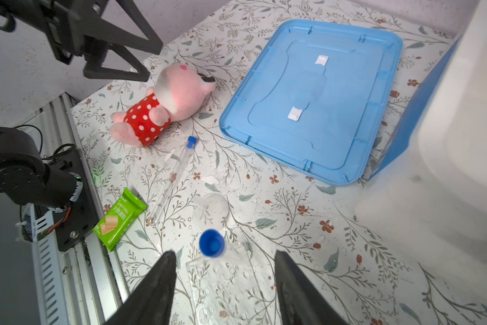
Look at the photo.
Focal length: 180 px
Nudge the green packet at column 111, row 228 a little leftward in the picture: are the blue cap at column 192, row 140 and the green packet at column 111, row 228 then closer together or further apart? -> further apart
Suppose a check flags an error unless the pink plush sits right of the gripper from the camera's view. Would the check pass? -> no
If this photo were flipped vertically, top to bottom, would the green packet at column 111, row 228 be on the left or right side of the blue cap at column 192, row 140? -> left
With a dark bar growing down from the image's top, would the green packet at column 111, row 228 stay uncovered longer than the blue cap at column 192, row 140? -> yes
